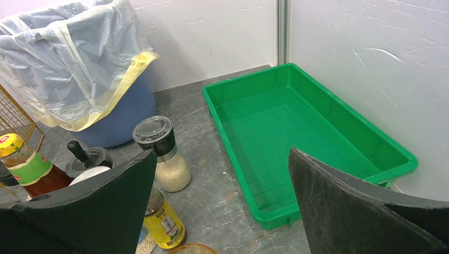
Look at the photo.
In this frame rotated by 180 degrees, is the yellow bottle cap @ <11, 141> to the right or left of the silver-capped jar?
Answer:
right
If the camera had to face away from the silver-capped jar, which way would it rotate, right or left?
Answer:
right
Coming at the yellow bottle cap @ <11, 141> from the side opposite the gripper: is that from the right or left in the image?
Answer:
left
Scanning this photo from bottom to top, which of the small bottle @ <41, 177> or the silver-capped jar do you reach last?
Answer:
the silver-capped jar
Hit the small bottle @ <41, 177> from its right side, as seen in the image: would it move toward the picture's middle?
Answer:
no
